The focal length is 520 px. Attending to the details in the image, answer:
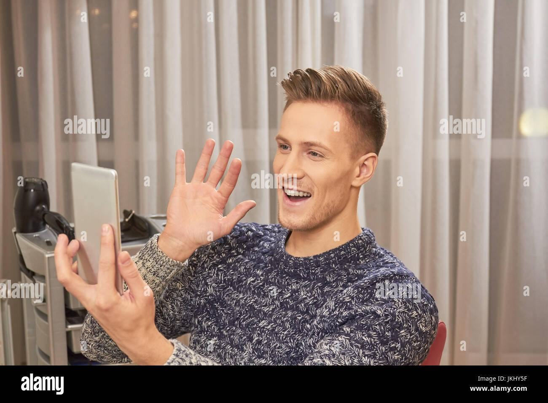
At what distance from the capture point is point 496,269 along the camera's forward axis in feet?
7.94

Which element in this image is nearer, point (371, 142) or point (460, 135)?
point (371, 142)

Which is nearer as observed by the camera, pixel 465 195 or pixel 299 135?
pixel 299 135

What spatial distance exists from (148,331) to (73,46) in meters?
1.81

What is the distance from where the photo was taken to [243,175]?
92.3 inches

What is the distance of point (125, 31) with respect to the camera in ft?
7.60

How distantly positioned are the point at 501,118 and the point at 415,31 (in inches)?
22.0

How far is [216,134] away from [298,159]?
1221 mm

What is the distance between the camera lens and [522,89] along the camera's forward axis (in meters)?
2.31

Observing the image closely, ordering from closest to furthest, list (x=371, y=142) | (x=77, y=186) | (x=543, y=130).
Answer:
(x=77, y=186)
(x=371, y=142)
(x=543, y=130)

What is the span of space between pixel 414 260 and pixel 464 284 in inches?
10.4

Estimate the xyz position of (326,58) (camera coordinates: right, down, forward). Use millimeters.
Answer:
(241, -655, 2373)

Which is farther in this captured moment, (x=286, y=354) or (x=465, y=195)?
(x=465, y=195)

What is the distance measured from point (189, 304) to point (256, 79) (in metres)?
1.36

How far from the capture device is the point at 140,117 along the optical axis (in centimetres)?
233

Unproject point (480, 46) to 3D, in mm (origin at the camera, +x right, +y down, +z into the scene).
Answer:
(907, -681, 2273)

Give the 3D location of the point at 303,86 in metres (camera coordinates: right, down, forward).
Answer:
(0.07, -0.27, 1.21)

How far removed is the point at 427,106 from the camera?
2348 millimetres

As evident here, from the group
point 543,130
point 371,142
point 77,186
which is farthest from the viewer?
point 543,130

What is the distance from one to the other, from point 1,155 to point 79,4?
0.76m

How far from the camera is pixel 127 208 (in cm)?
237

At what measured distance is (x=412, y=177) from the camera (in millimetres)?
2305

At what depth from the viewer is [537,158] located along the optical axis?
229cm
